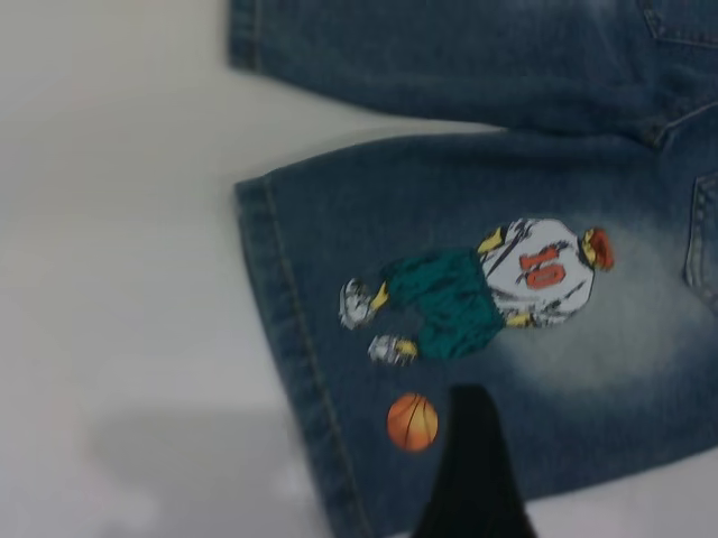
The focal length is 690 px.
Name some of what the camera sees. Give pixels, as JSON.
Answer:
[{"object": "orange basketball", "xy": [411, 421]}]

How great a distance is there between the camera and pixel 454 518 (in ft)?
0.277
